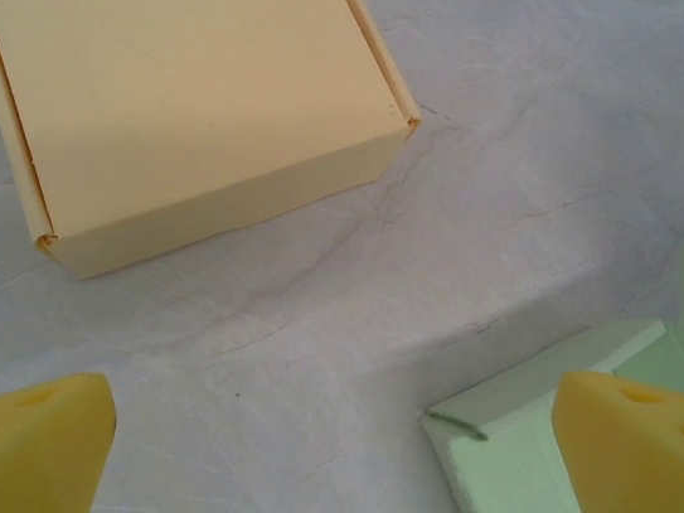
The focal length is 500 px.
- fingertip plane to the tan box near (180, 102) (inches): 4.7
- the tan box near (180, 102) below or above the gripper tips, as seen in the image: above
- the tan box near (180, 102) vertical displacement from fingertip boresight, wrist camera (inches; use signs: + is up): 1.1
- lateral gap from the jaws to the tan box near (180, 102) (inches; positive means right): -2.2
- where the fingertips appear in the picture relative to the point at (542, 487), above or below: above
